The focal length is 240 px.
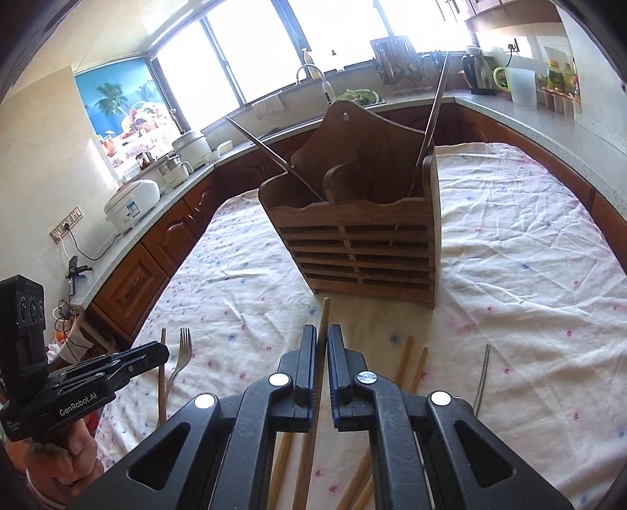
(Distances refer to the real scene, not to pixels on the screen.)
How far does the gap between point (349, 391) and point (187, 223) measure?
132.1 cm

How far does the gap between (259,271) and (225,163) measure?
1251mm

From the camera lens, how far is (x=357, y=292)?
9.79 inches

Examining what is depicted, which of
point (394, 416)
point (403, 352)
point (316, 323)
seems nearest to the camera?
point (394, 416)

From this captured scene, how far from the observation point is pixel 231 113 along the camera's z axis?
1679 millimetres

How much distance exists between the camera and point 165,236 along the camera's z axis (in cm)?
100.6

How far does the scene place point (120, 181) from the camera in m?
1.158

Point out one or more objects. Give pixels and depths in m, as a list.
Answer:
- wooden holder [361,243]: 0.197 m

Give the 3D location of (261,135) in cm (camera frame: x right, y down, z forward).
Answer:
(-40.8, -95.3, 149.5)

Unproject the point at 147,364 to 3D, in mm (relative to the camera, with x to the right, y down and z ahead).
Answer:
(-132, 74, 142)

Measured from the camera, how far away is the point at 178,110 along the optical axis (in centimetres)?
166.9

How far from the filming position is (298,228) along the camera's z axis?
0.712 ft

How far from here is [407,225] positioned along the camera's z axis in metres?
0.164

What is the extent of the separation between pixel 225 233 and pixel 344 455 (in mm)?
492

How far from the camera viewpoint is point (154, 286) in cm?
93.2

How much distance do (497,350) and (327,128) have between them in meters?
0.248

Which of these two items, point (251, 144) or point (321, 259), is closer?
point (321, 259)

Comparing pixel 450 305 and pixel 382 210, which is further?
pixel 450 305
